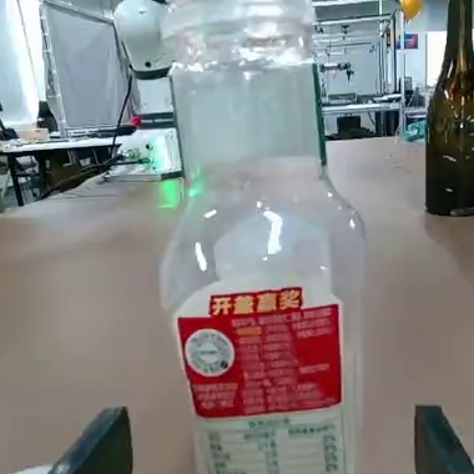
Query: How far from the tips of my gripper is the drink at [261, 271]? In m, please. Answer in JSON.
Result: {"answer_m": 0.060}
